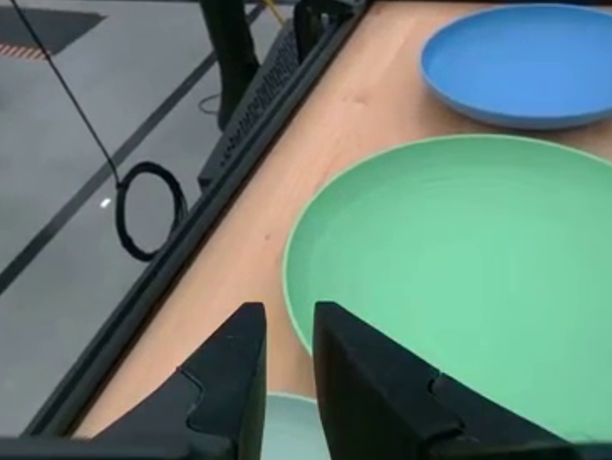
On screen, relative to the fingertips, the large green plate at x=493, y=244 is higher.
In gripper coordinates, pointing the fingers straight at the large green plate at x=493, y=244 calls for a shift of 16 centimetres right and 7 centimetres down.
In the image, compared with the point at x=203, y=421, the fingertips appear higher.
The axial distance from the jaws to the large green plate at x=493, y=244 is 25 centimetres.
